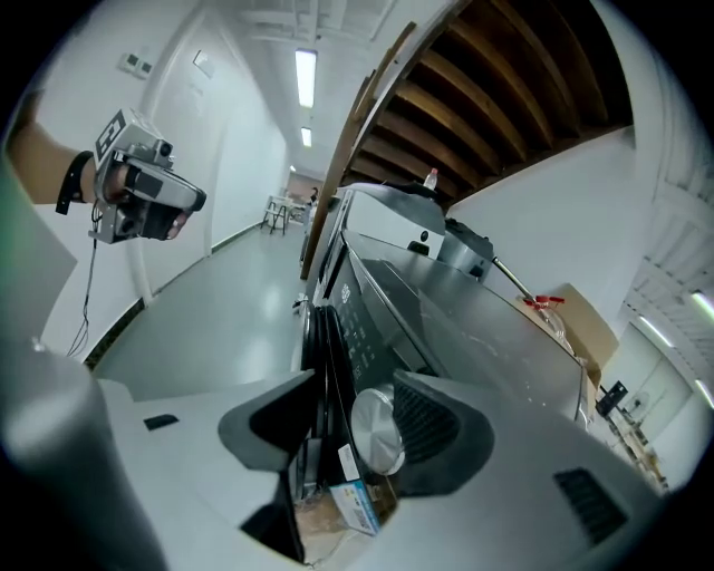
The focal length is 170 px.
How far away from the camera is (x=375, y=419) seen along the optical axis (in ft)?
0.324

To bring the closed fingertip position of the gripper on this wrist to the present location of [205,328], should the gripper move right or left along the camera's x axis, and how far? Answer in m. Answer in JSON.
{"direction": "left", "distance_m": 0.979}

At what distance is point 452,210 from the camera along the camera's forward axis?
5.419 feet

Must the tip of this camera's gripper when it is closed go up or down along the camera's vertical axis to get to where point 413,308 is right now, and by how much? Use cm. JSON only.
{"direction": "up", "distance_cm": 3.6}

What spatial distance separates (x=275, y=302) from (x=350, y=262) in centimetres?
137.3

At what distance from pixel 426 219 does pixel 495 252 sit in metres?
1.013

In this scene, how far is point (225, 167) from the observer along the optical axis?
4.510 feet

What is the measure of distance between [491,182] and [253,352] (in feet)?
7.698

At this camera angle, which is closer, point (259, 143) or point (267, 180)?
point (259, 143)

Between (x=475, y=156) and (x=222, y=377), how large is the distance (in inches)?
91.17

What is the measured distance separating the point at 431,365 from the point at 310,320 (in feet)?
0.862

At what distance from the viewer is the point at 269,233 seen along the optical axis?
308.2cm

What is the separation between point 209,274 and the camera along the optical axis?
1323 millimetres

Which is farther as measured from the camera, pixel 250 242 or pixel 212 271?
pixel 250 242

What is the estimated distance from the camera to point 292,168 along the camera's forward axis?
345.1 centimetres

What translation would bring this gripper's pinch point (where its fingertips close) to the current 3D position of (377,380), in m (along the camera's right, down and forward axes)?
(0.023, 0.019, 0.014)

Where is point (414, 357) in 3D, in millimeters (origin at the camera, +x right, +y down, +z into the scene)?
(40, 48, 110)

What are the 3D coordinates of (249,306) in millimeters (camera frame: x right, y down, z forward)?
(-870, 147, 1224)

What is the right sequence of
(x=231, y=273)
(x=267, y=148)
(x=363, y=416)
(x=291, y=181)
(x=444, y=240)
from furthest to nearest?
(x=291, y=181), (x=267, y=148), (x=231, y=273), (x=444, y=240), (x=363, y=416)

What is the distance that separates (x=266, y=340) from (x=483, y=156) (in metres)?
2.158

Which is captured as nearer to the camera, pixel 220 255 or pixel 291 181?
pixel 220 255

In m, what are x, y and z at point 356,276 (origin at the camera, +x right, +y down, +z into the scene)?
(-0.001, -0.013, 0.187)

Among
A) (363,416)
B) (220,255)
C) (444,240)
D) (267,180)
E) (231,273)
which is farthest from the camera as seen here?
(267,180)

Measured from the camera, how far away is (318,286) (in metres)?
0.999

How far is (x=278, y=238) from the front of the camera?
9.914ft

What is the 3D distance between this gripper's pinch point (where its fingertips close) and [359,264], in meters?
0.112

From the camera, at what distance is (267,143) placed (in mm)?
2086
